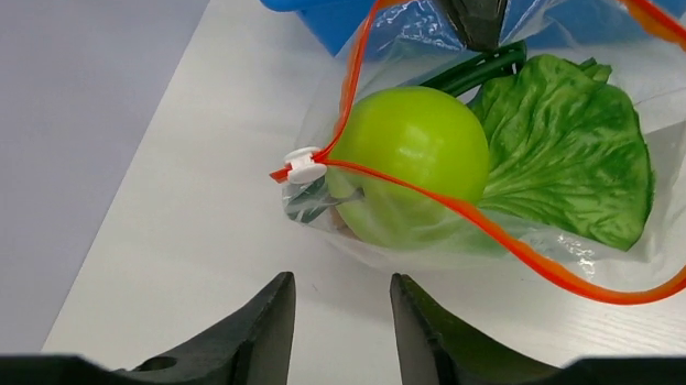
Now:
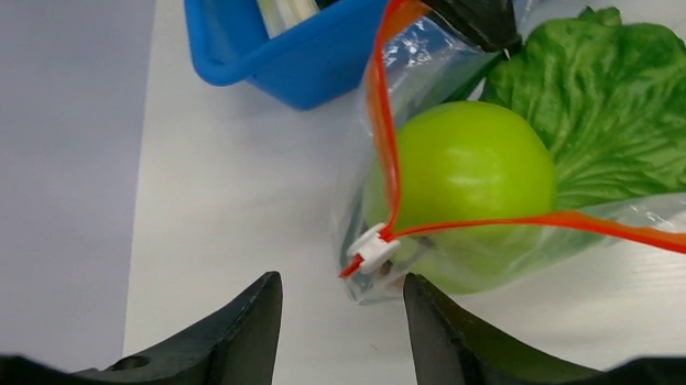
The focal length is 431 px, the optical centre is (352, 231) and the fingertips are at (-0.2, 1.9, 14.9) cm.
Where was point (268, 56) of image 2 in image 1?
out of view
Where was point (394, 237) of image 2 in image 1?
[324, 162]
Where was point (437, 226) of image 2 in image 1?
[361, 168]
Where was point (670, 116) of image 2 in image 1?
[602, 172]
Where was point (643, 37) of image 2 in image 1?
[607, 98]
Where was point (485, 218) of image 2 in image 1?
[401, 179]
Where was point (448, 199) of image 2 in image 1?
[385, 159]
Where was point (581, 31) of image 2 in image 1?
[567, 74]
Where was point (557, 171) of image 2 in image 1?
[500, 183]
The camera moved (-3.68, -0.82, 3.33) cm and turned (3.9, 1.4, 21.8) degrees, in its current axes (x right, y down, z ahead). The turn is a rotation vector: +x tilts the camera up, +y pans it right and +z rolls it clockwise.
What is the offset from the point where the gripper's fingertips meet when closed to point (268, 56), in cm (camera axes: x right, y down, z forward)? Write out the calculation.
Same point in image 1: out of view, so can't triangulate
Depth by eye ≈ 33.6 cm
Right of the camera ≈ -6.7 cm
Down from the camera ≈ -13.8 cm
From the fingertips = (right, down, depth) − fingertips = (-6.7, -13.8, 33.6) − (-0.2, 1.9, 14.9) = (-6.5, -15.7, 18.7) cm
If I closed now, would that point be between the fingertips? no
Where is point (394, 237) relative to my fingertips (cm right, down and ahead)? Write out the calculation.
Same point in image 1: (324, 162)
Lens distortion: small
With the camera's turn undone = (324, 162) rotated by (-3.9, -1.4, -21.8) degrees = (296, 208)
Parallax in x = 296 − 394 = -98 px
Pixels from centre = 296 − 352 = -56 px
Depth = (focal length × move right − pixels from centre × move ahead) ÷ parallax = (431 × (-3.68) − (-56) × 3.33) ÷ (-98) = (-1586.08 − (-186.48)) ÷ (-98) = -1399.6 ÷ (-98) = 14.3 cm
Right of the camera = (x − centre x) × depth ÷ focal length = (394 − 352) × 14.3 ÷ 431 = 1.4 cm
Down from the camera = (y − centre y) × depth ÷ focal length = (237 − 231) × 14.3 ÷ 431 = 0.2 cm
From the fingertips = (right, down, depth) − fingertips = (1.4, 0.2, 14.3) − (-0.2, 1.9, 14.9) = (1.6, -1.7, -0.6) cm
If I closed now, would that point be between the fingertips? maybe
